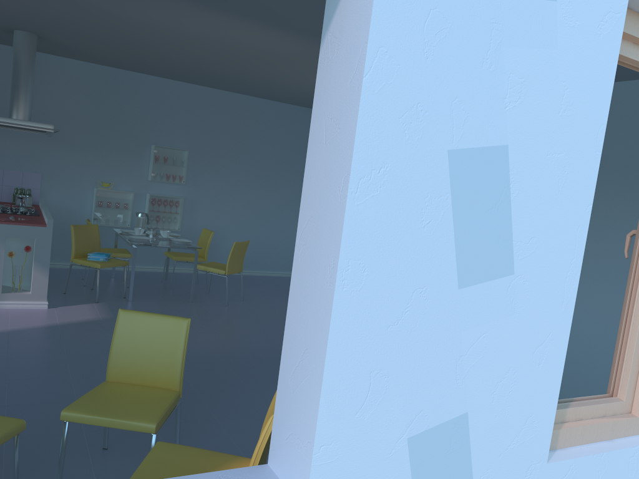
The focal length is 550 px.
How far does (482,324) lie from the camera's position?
133 centimetres

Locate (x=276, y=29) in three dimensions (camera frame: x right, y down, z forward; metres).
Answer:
(-0.32, -1.56, 4.09)

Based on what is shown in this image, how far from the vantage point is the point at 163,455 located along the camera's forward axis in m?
1.96

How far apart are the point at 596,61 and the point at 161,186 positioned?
6.45 m

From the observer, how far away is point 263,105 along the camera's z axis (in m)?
7.72

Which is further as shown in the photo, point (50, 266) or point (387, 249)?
point (50, 266)

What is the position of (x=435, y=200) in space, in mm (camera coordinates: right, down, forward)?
(253, -85, 1208)

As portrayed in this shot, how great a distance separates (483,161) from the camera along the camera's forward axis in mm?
1260

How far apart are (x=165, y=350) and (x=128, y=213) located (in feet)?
15.5

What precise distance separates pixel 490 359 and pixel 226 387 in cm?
262

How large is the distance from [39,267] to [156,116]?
9.39 feet

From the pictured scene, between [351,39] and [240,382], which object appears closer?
[351,39]

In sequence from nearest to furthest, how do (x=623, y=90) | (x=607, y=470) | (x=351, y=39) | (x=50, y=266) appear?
(x=351, y=39), (x=607, y=470), (x=623, y=90), (x=50, y=266)

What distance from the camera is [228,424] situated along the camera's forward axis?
10.2 feet

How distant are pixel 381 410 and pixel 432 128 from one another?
62 cm

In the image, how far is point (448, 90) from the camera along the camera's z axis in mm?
1182

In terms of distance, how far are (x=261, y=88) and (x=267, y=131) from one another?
0.98 meters

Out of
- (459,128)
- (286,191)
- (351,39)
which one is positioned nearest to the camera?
(351,39)

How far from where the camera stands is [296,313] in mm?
1259

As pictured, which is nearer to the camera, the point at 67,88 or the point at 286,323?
the point at 286,323

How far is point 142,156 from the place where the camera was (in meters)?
7.05

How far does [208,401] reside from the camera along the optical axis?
3399 millimetres

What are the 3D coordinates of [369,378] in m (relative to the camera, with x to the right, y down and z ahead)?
(0.11, 0.30, 1.19)
